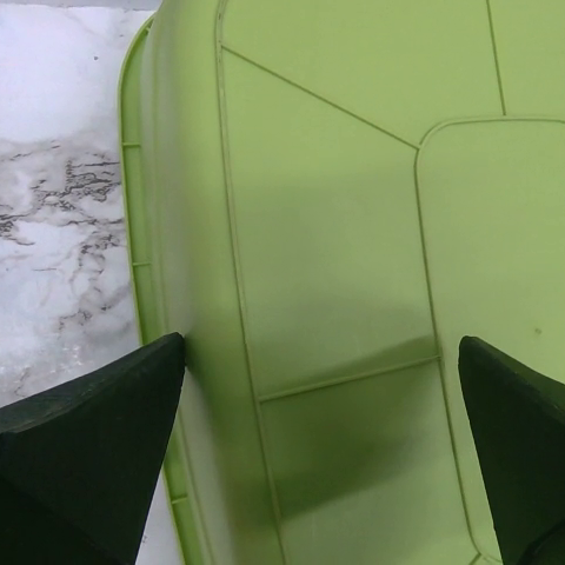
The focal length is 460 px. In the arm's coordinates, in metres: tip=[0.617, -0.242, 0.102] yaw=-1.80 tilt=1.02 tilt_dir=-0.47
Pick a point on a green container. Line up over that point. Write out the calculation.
Green container: pixel (432, 234)
Where the gripper would land: (320, 346)
Offset right in the image ≈ 0.036 m
Offset up in the image ≈ 0.038 m
Image right, in the arm's axes = (cos(yaw), sin(yaw)) = (cos(-1.80), sin(-1.80)) = (-0.227, -0.974)
Image up, in the arm's axes = (-sin(yaw), cos(yaw)) = (0.974, -0.227)
Move = offset right × image right + offset up × image up = 0.036 × (-0.227, -0.974) + 0.038 × (0.974, -0.227) = (0.029, -0.044) m
Goal = tip + move = (0.617, -0.242) + (0.029, -0.044) = (0.646, -0.286) m
Length of the move = √(0.029² + (-0.044)²) = 0.053 m
Lined up before the move (within 0.02 m)? 0.053 ≥ 0.02, so no
